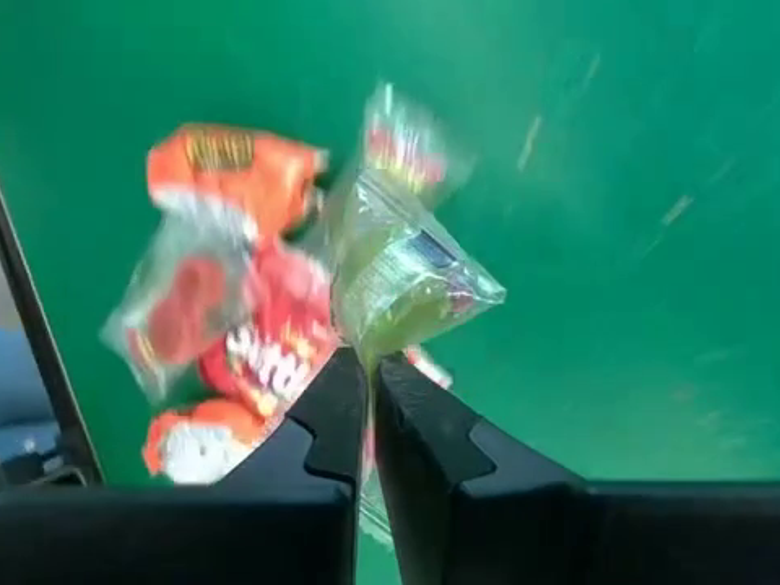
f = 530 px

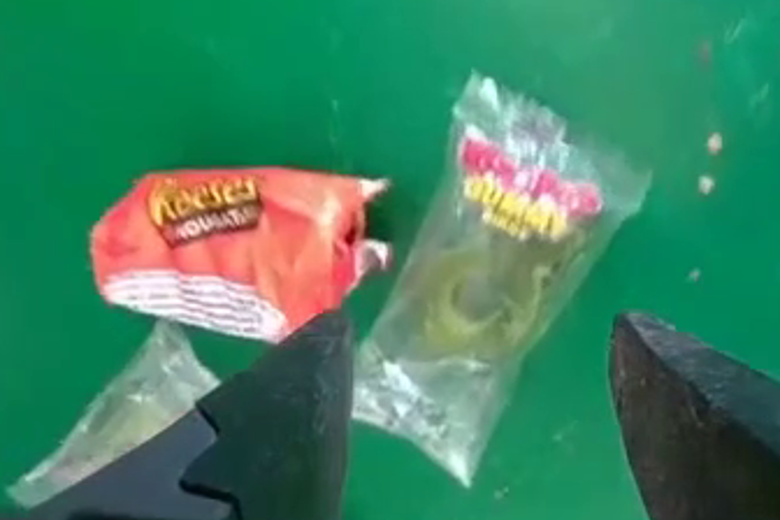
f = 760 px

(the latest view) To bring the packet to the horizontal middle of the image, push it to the left.
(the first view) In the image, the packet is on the left.
